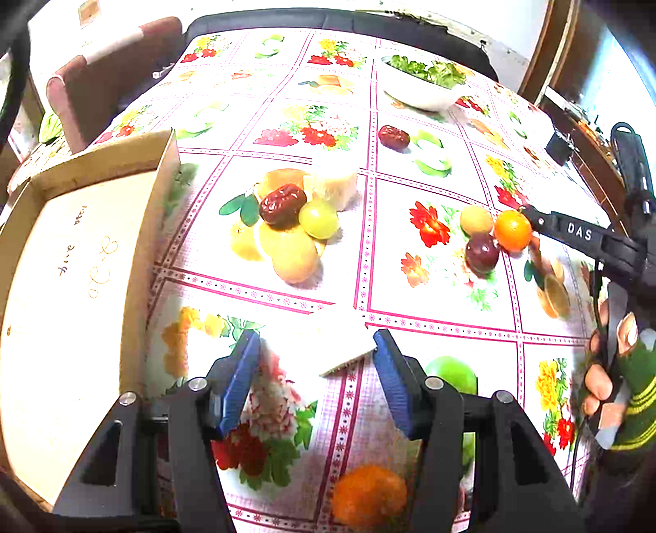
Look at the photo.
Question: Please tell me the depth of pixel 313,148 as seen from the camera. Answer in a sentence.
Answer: From where the picture was taken, pixel 313,148 is about 20.6 cm away.

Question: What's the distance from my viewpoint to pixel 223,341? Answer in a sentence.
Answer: The distance between the camera and pixel 223,341 comes out to 12.3 cm.

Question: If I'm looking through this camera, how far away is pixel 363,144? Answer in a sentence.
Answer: Looking through the camera, pixel 363,144 is about 21.4 cm away.

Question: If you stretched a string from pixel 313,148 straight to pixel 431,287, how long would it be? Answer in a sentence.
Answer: From pixel 313,148 to pixel 431,287 it is 15.2 cm.

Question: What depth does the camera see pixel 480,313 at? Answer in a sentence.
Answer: Relative to the camera, pixel 480,313 sits at a depth of 14.1 cm.

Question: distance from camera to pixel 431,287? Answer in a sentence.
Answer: The camera sees pixel 431,287 at a depth of 14.8 cm.

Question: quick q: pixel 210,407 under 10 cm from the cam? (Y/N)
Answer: Y

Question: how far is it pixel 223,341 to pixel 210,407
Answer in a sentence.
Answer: Going straight from pixel 223,341 to pixel 210,407 covers 5.7 cm.

